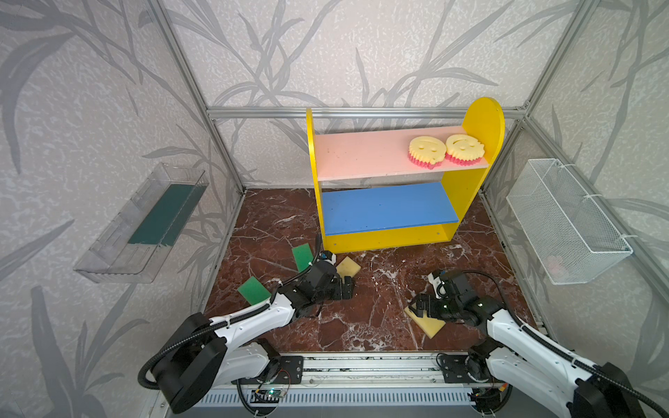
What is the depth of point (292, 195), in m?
1.216
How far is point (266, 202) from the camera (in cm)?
118.4
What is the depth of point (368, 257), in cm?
99.9
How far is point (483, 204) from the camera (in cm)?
118.6
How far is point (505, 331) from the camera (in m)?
0.547
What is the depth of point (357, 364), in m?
0.771
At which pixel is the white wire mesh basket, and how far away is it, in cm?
(573, 237), 64.3 cm
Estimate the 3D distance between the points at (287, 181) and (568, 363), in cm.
114.7
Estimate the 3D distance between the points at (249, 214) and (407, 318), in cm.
77.9
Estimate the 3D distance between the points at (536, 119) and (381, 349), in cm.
98.0
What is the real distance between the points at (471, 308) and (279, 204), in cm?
88.1
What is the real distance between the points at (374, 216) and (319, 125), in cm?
43.3
